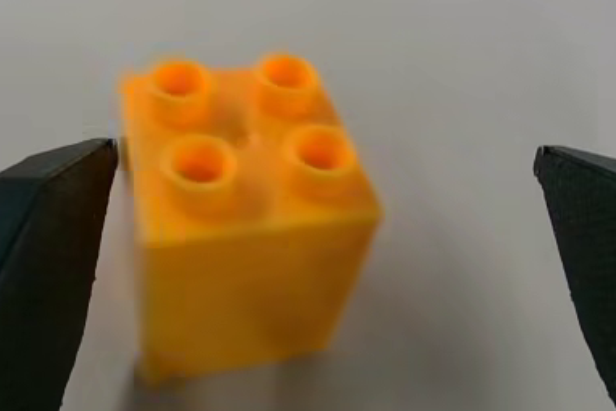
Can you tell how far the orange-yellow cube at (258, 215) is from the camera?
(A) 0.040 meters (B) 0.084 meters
(B) 0.084 meters
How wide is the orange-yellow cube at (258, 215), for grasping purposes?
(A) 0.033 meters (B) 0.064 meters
(A) 0.033 meters
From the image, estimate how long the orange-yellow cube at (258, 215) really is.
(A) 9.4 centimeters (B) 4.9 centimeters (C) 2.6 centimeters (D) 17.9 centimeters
(B) 4.9 centimeters
